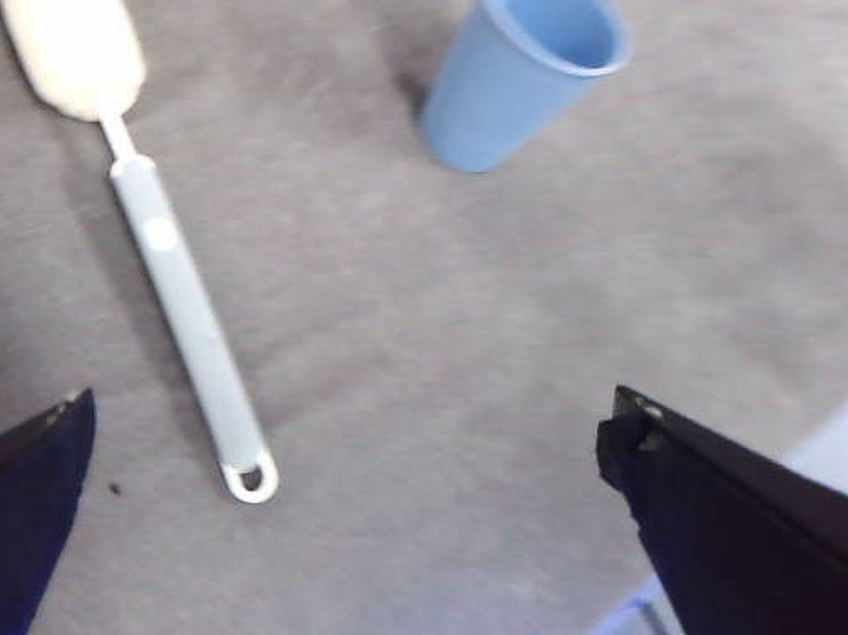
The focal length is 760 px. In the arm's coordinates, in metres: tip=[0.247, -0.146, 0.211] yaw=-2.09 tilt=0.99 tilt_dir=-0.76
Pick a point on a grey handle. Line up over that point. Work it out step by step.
Grey handle: pixel (134, 176)
Going straight down, the gripper lands at: (178, 609)
Gap right in the image ≈ -0.047 m
Gap up in the image ≈ 0.177 m
Image right, in the arm's axes = (cos(yaw), sin(yaw)) = (cos(-2.09), sin(-2.09)) = (-0.496, -0.868)
Image up, in the arm's axes = (-sin(yaw), cos(yaw)) = (0.868, -0.496)
Move = gap right * image right + gap up * image up = -0.047 * (-0.496, -0.868) + 0.177 * (0.868, -0.496) = (0.177, -0.047) m
Goal = tip + move = (0.247, -0.146) + (0.177, -0.047) = (0.424, -0.193) m
Distance to move = sqrt(0.177^2 + (-0.047)^2) = 0.183 m
Lined up before the move (within 0.02 m)? 0.183 >= 0.02, so no
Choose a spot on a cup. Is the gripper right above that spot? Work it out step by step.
Cup: pixel (551, 14)
Going straight down, the gripper lands at: (178, 609)
Gap right in the image ≈ 0.153 m
Gap up in the image ≈ 0.297 m
Image right, in the arm's axes = (cos(yaw), sin(yaw)) = (cos(-2.09), sin(-2.09)) = (-0.496, -0.868)
Image up, in the arm's axes = (-sin(yaw), cos(yaw)) = (0.868, -0.496)
Move = gap right * image right + gap up * image up = 0.153 * (-0.496, -0.868) + 0.297 * (0.868, -0.496) = (0.182, -0.280) m
Goal = tip + move = (0.247, -0.146) + (0.182, -0.280) = (0.429, -0.426) m
Distance to move = sqrt(0.182^2 + (-0.280)^2) = 0.334 m
Lined up (within 0.02 m)? 0.334 >= 0.02, so no
